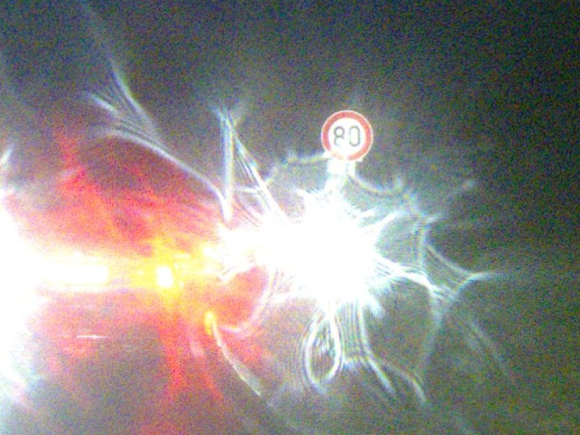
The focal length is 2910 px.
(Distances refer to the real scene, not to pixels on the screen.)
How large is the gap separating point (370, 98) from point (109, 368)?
9.58 metres

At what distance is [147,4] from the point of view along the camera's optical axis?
33301mm

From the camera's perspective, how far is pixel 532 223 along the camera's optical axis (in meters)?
33.3

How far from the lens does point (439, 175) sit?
109ft

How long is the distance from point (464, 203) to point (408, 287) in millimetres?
1144

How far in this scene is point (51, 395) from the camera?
2441 cm

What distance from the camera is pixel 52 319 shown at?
24354 mm

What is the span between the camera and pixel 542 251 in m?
33.3

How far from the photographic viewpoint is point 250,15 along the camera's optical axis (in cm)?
3329

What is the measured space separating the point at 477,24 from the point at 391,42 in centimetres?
99

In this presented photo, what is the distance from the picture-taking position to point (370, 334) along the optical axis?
109 feet

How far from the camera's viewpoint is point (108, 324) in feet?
80.2

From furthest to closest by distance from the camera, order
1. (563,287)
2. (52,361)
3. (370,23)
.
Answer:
(370,23) → (563,287) → (52,361)

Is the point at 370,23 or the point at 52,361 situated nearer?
the point at 52,361

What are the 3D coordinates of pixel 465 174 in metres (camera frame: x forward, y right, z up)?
(33.30, 1.99, 0.49)

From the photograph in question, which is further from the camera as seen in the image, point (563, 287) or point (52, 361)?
point (563, 287)

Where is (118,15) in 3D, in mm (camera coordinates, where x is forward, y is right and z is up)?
(33041, -1946, 2274)

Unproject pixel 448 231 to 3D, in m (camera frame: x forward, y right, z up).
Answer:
(33.31, 1.80, -0.16)

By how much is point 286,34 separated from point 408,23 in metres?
1.39

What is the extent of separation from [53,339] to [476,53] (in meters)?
10.2

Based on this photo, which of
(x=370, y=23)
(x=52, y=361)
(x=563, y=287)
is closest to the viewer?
(x=52, y=361)

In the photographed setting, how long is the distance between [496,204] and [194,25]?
3985mm
